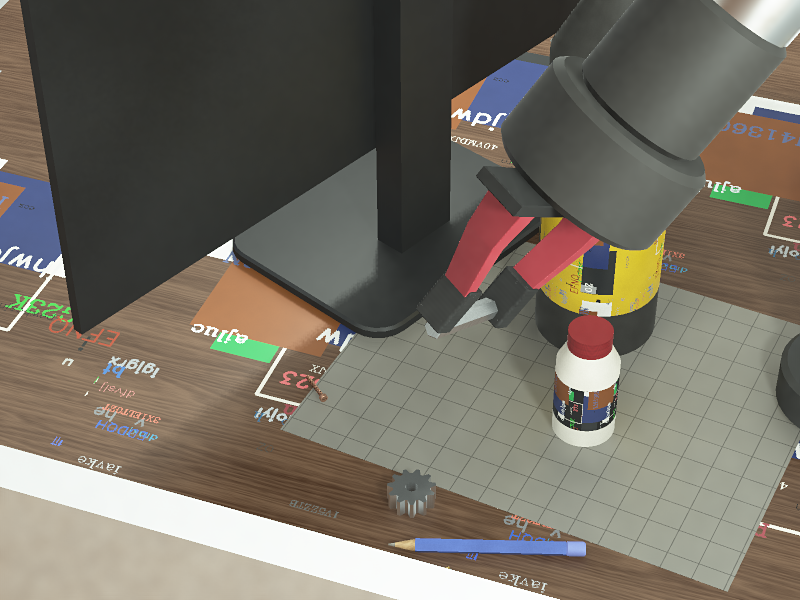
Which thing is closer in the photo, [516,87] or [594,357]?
[594,357]

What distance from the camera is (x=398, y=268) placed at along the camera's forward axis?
1358 millimetres

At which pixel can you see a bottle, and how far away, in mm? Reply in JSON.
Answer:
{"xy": [586, 383], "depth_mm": 1190}

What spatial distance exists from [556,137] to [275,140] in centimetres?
55.4

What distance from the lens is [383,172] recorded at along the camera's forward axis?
1337 millimetres

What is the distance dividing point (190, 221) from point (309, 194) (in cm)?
23.4

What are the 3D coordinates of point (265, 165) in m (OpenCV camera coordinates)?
(-0.092, -0.092, 1.241)

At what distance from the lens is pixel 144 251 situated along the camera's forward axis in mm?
1185

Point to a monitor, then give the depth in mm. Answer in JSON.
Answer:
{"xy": [261, 130], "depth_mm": 1220}

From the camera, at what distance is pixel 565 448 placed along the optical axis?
1.23 metres

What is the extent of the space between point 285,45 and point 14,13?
54.1 centimetres

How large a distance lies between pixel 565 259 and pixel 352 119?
20.94 inches

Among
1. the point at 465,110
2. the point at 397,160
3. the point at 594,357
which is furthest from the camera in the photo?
the point at 465,110

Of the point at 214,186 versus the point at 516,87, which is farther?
the point at 516,87

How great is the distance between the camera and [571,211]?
27.83 inches

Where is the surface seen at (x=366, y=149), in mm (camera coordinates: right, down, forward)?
(-25, -110, 1322)

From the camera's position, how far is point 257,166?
1234 millimetres

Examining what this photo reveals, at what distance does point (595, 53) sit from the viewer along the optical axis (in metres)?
0.72

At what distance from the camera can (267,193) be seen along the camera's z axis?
1.26 metres
